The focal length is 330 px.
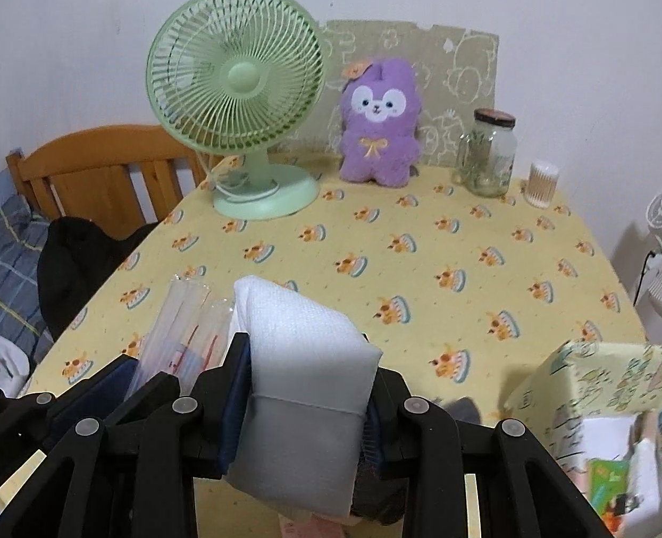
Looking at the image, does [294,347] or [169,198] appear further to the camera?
[169,198]

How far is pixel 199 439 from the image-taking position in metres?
0.067

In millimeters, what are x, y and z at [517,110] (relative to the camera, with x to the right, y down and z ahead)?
(363, -294, 497)

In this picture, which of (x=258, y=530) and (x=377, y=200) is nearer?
(x=258, y=530)

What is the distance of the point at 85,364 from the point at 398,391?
0.328m

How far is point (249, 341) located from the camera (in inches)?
4.21

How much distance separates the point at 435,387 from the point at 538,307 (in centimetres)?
16.5

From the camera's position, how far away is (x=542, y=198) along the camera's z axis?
0.477m

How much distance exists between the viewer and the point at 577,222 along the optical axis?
17.70 inches

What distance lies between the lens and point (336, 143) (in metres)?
0.618

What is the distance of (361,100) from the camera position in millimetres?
487

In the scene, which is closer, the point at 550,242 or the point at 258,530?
the point at 258,530

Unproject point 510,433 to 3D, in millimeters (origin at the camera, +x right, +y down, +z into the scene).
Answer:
(46, 41, 66)

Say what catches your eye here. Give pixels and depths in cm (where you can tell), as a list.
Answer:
- purple plush toy (380, 125): 48.2 cm
- glass jar (488, 152)
- patterned fabric box (622, 418)
- green desk fan (239, 104): 32.1 cm
- cotton-swab tub (541, 184): 46.4 cm

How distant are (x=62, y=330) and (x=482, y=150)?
931 millimetres

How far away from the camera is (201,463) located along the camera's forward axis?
0.062 m

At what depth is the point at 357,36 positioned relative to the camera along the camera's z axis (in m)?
0.475

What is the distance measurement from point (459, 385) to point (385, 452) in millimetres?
215
